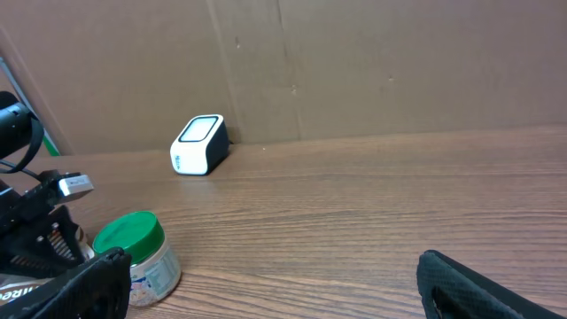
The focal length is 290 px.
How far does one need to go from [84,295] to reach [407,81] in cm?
57.2

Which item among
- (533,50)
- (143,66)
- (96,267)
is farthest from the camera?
(143,66)

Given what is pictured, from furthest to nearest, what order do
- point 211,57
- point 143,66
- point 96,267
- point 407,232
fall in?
point 143,66, point 211,57, point 407,232, point 96,267

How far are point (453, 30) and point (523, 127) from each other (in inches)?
8.74

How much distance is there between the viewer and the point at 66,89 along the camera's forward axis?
0.798 meters

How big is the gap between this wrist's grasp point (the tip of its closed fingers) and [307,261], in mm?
254

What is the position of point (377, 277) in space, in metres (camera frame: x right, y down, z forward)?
(0.100, 0.123, 0.295)

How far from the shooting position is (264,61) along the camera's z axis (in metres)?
0.590

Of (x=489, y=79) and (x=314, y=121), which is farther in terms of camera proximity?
(x=314, y=121)

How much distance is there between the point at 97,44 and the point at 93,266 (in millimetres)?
790

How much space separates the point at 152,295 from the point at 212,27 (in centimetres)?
50.1

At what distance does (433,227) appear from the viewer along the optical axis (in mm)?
343

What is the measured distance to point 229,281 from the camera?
1.074 feet

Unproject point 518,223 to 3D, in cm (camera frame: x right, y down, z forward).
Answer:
(27.0, 7.4, 32.3)

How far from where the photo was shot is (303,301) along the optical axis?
28.6cm

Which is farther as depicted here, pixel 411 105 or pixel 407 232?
pixel 411 105

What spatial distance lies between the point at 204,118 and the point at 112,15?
31.5cm

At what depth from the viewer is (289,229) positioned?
38.7 cm

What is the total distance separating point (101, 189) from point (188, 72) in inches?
12.52

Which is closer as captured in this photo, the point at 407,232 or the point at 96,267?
the point at 96,267

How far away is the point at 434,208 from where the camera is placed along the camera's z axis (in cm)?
37.1

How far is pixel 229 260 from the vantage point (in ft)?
1.168

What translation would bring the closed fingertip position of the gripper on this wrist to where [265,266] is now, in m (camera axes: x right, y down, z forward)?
(-0.018, 0.092, 0.242)

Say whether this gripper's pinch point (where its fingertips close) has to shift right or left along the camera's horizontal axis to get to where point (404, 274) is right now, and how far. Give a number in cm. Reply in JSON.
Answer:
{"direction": "right", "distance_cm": 12.7}

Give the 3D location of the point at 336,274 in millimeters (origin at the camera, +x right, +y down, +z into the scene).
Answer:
(59, 125, 308)

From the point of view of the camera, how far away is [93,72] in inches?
29.00

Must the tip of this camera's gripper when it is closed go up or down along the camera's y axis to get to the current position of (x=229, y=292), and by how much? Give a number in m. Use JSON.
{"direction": "down", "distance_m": 0.112}
